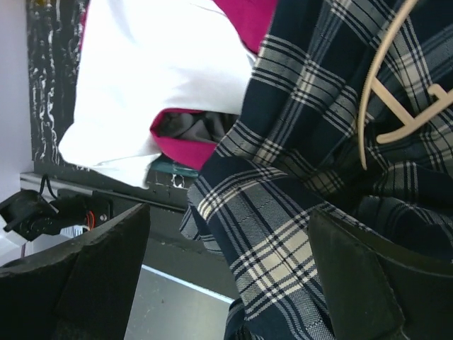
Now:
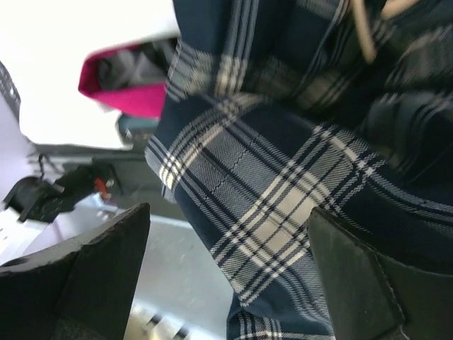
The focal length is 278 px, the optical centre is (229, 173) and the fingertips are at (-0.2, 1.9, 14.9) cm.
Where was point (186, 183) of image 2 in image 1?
[221, 213]
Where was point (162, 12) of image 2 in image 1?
[227, 97]
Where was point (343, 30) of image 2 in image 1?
[347, 145]
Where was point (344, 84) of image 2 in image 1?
[339, 183]
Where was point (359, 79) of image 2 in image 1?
[352, 182]
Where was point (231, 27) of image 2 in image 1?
[277, 123]
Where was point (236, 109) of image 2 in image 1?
[268, 174]
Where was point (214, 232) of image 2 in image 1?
[233, 254]
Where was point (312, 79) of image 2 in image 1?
[317, 173]
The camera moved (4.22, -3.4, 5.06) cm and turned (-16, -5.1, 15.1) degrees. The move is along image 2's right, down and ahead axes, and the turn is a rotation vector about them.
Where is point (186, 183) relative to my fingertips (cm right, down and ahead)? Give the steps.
Match in image 1: (221, 213)
Lens distortion: small
Corrected for the turn = (221, 213) rotated by (16, 5.1, -15.1) degrees = (246, 133)
Parallax in x = 246 − 186 = 60 px
Pixels from centre = 246 − 229 = 17 px
Depth = (focal length × move right − pixels from centre × move ahead) / parallax = (278 × 4.22 − 17 × 5.06) / 60 = (1173.16 − 86.02) / 60 = 1087.14 / 60 = 18.1 cm
Right of the camera = (x − centre x) × depth / focal length = (186 − 229) × 18.1 / 278 = -2.8 cm
Down from the camera = (y − centre y) × depth / focal length = (183 − 173) × 18.1 / 278 = 0.7 cm
From the fingertips = (right, down, depth) − fingertips = (-2.8, 0.7, 18.1) − (-0.2, 1.9, 14.9) = (-2.6, -1.2, 3.2) cm
Between the fingers? no
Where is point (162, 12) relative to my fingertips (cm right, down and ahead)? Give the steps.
Match in image 1: (227, 97)
Lens distortion: small
Corrected for the turn = (227, 97) rotated by (16, 5.1, -15.1) degrees = (220, 5)
Parallax in x = 220 − 162 = 58 px
Pixels from centre = 220 − 229 = -9 px
Depth = (focal length × move right − pixels from centre × move ahead) / parallax = (278 × 4.22 − (-9) × 5.06) / 58 = (1173.16 − (-45.54)) / 58 = 1218.7 / 58 = 21.0 cm
Right of the camera = (x − centre x) × depth / focal length = (162 − 229) × 21.0 / 278 = -5.1 cm
Down from the camera = (y − centre y) × depth / focal length = (12 − 173) × 21.0 / 278 = -12.2 cm
From the fingertips = (right, down, depth) − fingertips = (-5.1, -12.2, 21.0) − (-0.2, 1.9, 14.9) = (-4.9, -14.1, 6.1) cm
Between the fingers? no
